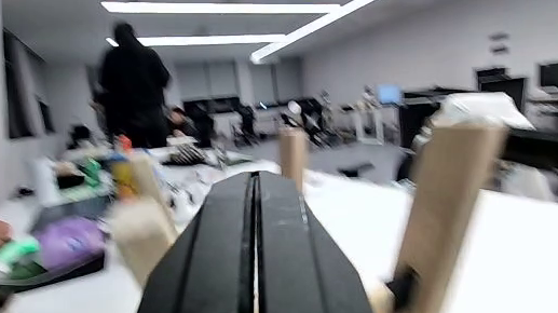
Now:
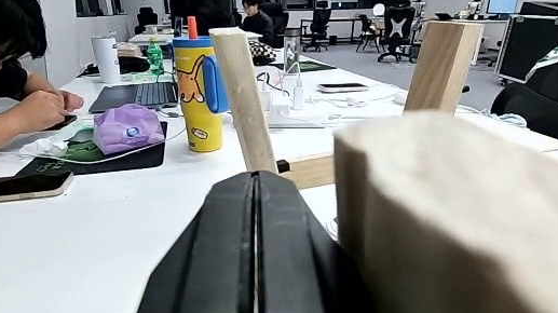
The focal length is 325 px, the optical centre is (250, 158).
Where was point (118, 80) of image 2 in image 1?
[55, 198]
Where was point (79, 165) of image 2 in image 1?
[20, 286]
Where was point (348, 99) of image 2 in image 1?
hidden
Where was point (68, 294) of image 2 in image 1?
out of view
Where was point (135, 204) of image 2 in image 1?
[83, 309]
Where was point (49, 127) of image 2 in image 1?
out of view
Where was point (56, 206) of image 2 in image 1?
out of view
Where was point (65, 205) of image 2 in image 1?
out of view
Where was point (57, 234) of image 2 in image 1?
out of view
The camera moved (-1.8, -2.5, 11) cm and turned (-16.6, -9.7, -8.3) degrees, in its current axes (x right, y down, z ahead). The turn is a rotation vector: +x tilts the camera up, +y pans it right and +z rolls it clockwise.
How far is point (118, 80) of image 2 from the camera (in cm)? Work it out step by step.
Match in image 1: (55, 198)
Lens distortion: small
Corrected for the turn = (55, 198) rotated by (16.6, 9.7, 8.3) degrees = (124, 81)
Shift in x = 124 - 118 = 6 px, too small to triangulate
Estimated depth: about 135.9 cm
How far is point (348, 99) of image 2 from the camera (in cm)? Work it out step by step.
Match in image 1: hidden, so can't triangulate
Estimated depth: about 98.2 cm
